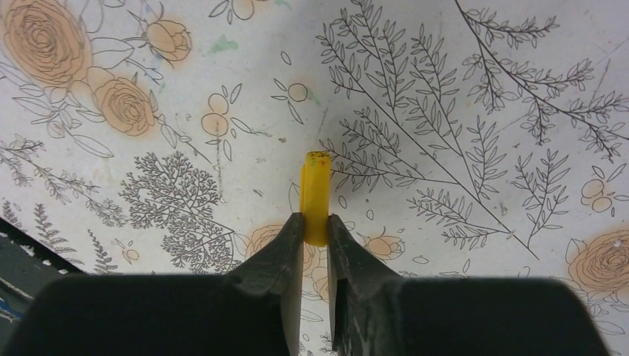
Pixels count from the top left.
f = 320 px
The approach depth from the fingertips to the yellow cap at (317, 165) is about 0.9 cm.
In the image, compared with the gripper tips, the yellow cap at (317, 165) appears higher.
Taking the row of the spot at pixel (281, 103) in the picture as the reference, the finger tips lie below it.
